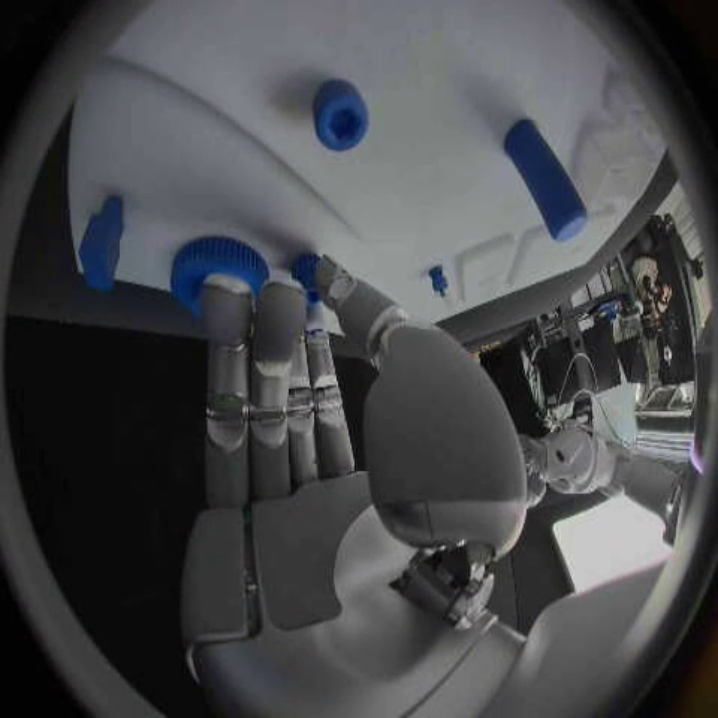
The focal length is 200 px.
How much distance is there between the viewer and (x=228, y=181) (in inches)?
2.39

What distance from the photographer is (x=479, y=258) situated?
0.135 m

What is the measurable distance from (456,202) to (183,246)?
149mm

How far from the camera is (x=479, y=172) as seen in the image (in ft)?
0.233

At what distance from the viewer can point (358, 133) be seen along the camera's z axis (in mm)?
38

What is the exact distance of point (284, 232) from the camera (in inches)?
3.78

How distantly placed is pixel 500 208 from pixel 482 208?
16mm

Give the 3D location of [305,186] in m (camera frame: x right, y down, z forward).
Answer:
(-0.021, -0.061, 0.074)

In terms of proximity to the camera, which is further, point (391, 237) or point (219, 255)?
point (391, 237)

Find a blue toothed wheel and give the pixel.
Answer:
[219,268]

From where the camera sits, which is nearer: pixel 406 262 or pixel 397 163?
pixel 397 163

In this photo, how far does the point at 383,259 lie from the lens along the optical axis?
0.137 meters

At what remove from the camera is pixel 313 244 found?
0.110 m

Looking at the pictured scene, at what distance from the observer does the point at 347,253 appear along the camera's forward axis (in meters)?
0.124

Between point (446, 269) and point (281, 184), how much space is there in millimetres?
146

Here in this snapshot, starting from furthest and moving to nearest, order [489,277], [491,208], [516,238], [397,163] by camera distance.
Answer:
[489,277] → [516,238] → [491,208] → [397,163]

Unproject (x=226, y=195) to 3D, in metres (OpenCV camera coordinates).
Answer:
(-0.055, -0.057, 0.066)

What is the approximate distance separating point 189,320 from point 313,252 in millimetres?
134
